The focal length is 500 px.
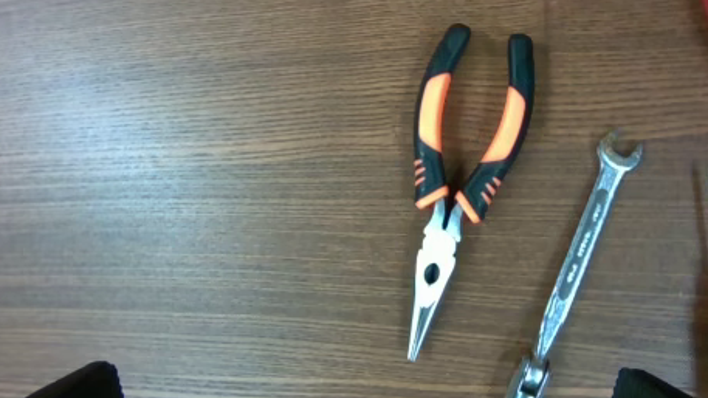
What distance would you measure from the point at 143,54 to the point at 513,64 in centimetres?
20.6

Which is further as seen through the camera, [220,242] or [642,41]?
[220,242]

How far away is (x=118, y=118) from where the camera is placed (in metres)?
0.29

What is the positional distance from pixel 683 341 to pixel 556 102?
129 mm

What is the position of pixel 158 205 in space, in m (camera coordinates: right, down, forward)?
(-0.111, 0.004, 0.290)

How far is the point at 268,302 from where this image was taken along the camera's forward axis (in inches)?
10.84

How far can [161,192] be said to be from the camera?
0.949 feet

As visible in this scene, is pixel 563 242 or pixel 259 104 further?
pixel 259 104

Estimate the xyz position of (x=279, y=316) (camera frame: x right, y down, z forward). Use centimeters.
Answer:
(-4.0, 6.4, 27.4)

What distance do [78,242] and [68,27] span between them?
0.13 metres

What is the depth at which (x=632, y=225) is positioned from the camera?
0.24 meters

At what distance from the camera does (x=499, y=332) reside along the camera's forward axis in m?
0.25

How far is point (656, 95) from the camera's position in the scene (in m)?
0.24

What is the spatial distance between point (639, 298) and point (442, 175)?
0.11m

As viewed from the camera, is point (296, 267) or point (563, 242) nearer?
point (563, 242)

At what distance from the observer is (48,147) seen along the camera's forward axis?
305mm

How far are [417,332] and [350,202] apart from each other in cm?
7.5

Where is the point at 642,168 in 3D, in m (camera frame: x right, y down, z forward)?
(0.138, -0.015, 0.237)

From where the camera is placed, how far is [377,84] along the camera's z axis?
264 mm

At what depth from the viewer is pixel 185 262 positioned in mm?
286

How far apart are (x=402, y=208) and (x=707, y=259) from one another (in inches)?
5.76
